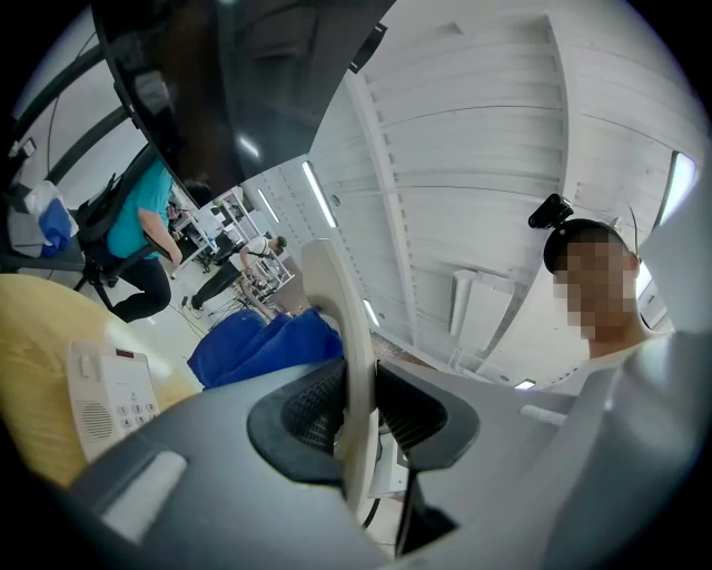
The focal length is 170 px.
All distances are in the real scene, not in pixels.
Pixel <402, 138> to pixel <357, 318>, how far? 217 centimeters.
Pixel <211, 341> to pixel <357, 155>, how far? 265 centimeters.
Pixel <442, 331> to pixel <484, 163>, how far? 321 centimeters.
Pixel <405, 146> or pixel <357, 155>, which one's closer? Pixel <405, 146>.
